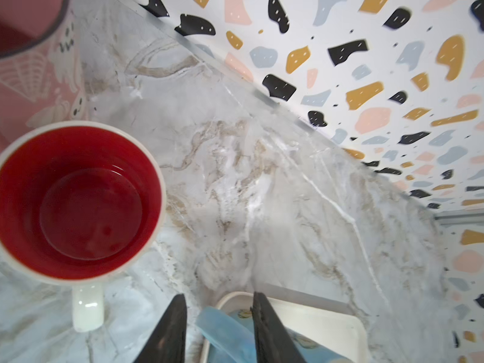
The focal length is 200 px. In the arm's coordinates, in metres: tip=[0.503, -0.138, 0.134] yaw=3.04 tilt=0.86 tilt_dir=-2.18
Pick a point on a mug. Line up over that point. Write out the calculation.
Mug: pixel (75, 199)
Spot straight below the gripper: (160, 273)
Error right in the image ≈ -0.077 m
Error up in the image ≈ 0.061 m
Image right, in the arm's axes = (cos(yaw), sin(yaw)) = (cos(3.04), sin(3.04)) = (-0.995, 0.101)
Image up, in the arm's axes = (-sin(yaw), cos(yaw)) = (-0.101, -0.995)
Move = error right × image right + error up × image up = -0.077 × (-0.995, 0.101) + 0.061 × (-0.101, -0.995) = (0.070, -0.068) m
Goal = tip + move = (0.503, -0.138) + (0.070, -0.068) = (0.573, -0.206) m
Distance to move = √(0.070² + (-0.068)²) = 0.098 m
Lined up already (within 0.02 m)? 0.098 ≥ 0.02, so no
